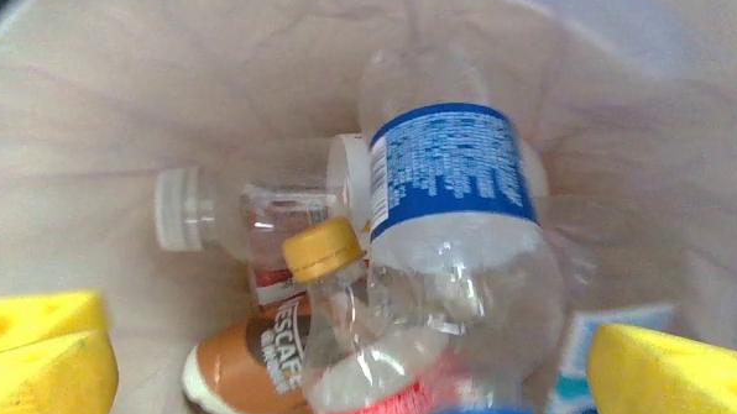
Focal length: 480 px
The horizontal direction the white bottle @ <367, 366> must move in the image to reach the bin @ <590, 72> is right.
In image terms, the vertical direction the bin @ <590, 72> must move to reach the white bottle @ <367, 366> is down.
